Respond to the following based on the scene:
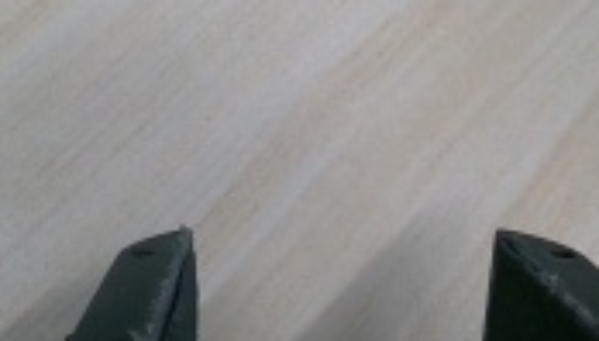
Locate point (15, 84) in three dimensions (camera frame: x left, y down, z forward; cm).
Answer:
(4.8, -1.5, 12.8)

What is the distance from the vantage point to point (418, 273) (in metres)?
0.127

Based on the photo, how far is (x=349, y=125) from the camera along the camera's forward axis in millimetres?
136

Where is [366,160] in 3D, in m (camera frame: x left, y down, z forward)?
(-0.012, -0.002, 0.134)

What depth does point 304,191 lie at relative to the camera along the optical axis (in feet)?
0.425

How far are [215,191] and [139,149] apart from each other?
0.015 m

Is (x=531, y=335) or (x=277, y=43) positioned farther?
(x=277, y=43)

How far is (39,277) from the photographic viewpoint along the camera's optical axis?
4.55 inches

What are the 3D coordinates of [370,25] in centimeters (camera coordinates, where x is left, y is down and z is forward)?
(-1.3, -2.7, 14.6)

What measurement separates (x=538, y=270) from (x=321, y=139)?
58mm

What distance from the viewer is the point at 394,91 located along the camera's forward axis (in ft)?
0.462

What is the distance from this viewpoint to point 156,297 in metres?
0.079

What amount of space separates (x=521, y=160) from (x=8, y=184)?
0.297ft

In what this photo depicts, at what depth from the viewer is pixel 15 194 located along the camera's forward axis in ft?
0.395

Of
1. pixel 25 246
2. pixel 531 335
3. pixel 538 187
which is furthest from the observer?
pixel 538 187

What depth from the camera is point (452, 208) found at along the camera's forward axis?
134 mm

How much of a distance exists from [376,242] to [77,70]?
60mm

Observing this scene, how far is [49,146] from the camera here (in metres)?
0.125

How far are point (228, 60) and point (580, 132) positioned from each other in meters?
0.068

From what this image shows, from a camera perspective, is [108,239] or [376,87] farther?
[376,87]

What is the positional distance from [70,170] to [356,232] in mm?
49

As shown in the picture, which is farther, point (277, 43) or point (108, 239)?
point (277, 43)

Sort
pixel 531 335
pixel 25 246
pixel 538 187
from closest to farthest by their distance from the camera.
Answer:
1. pixel 531 335
2. pixel 25 246
3. pixel 538 187
